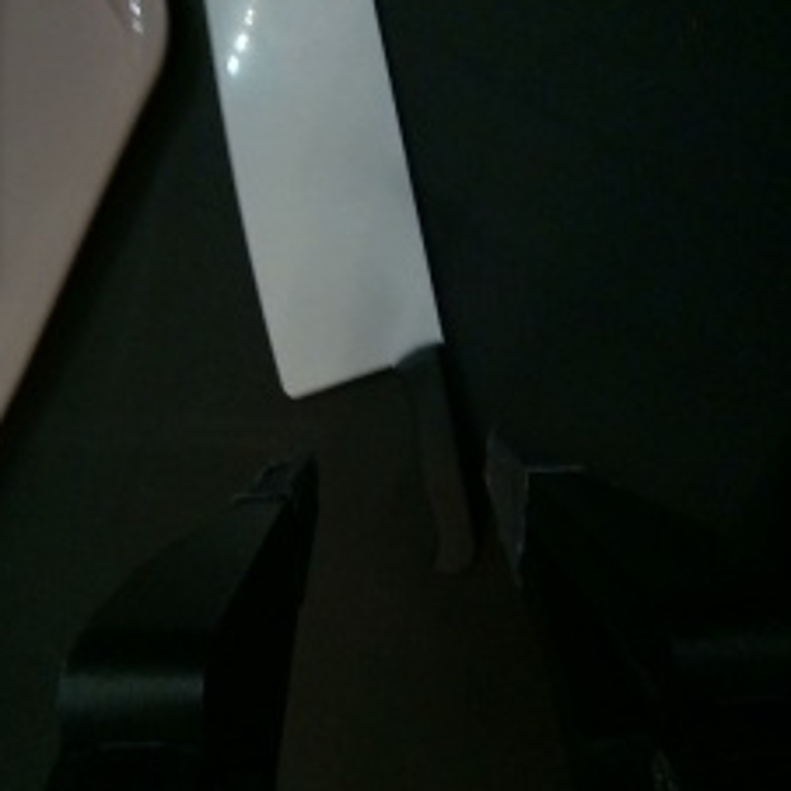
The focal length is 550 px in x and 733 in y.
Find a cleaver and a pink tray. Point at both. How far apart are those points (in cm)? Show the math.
Cleaver: at (320, 166), depth ≈ 14.5 cm
Pink tray: at (15, 288), depth ≈ 17.0 cm
Gap in the image plane ≈ 10.0 cm
Depth gap = 17.0 - 14.5 = 2.5 cm
Distance = sqrt(gap in the image plane^2 + depth gap^2) = sqrt(10.0^2 + 2.5^2) = 10.3 cm
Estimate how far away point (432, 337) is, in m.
0.149
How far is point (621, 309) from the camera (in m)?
0.141
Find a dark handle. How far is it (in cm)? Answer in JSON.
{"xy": [442, 481], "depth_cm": 15.5}
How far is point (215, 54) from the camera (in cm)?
14.6
